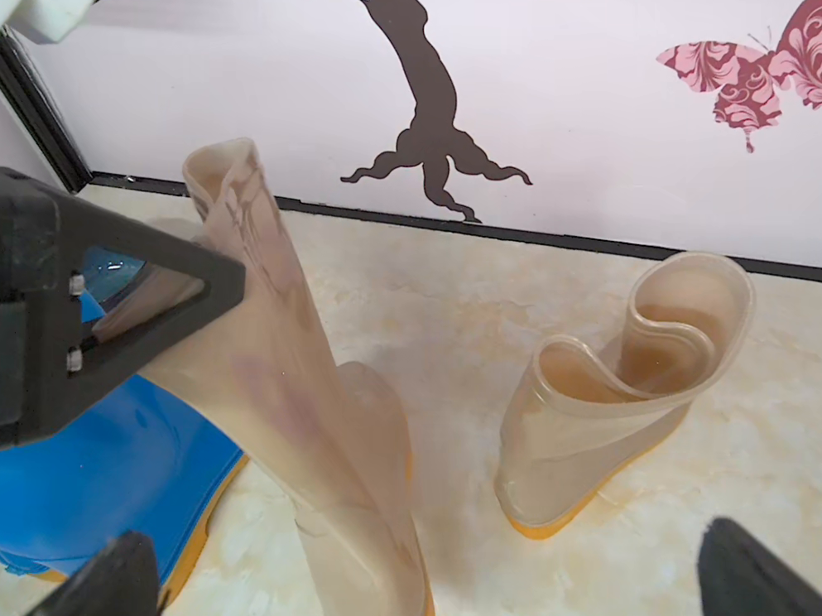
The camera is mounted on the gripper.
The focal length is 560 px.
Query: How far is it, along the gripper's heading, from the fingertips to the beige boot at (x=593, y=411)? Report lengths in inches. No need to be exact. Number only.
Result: 5
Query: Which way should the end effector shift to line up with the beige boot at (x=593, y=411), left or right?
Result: right
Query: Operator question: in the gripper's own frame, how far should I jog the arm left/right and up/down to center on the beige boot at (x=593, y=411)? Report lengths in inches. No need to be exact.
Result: 3 to the right; 3 down
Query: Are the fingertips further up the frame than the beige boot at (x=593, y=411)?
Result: no
